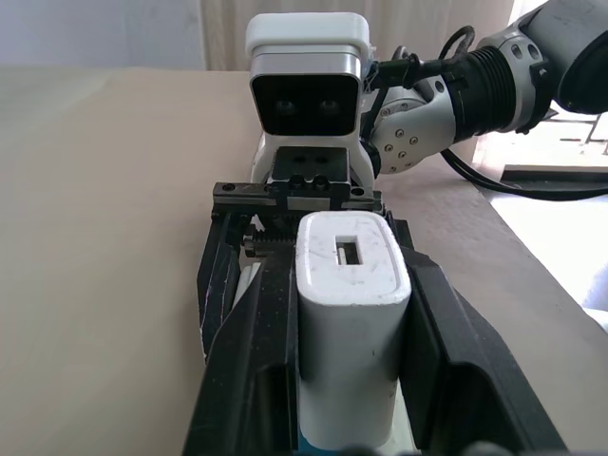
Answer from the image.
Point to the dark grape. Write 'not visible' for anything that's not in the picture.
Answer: not visible
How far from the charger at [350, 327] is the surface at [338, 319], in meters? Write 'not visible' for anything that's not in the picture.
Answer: 0.003 m
